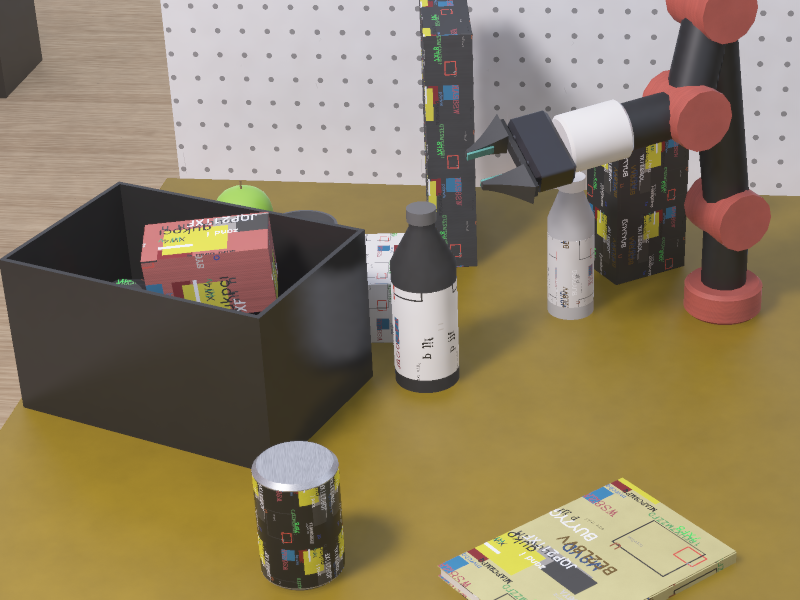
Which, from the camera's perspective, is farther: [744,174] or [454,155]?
[454,155]

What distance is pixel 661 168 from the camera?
1.920m

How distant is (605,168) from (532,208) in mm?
242

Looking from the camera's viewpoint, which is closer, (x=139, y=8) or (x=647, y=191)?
(x=647, y=191)

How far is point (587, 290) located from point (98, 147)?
8.937ft

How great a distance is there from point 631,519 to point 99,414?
0.545 meters

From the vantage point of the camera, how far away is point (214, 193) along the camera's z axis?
2.226m

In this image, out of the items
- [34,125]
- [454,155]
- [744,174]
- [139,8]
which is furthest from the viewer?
[139,8]

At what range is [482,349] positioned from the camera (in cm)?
184.6

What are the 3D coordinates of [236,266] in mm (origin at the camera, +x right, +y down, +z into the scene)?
(-158, -32, 1672)

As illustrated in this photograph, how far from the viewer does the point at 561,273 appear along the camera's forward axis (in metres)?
1.871

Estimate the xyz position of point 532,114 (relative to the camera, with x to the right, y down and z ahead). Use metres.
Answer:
(0.131, -0.184, 1.718)

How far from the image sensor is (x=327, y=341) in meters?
1.700

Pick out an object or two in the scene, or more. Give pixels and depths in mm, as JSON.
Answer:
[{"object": "bottle", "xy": [571, 253], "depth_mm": 1856}]

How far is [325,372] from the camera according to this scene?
1708 millimetres

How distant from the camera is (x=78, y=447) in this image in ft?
5.605

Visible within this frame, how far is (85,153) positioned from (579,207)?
2.728 metres

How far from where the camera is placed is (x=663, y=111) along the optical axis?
1712mm
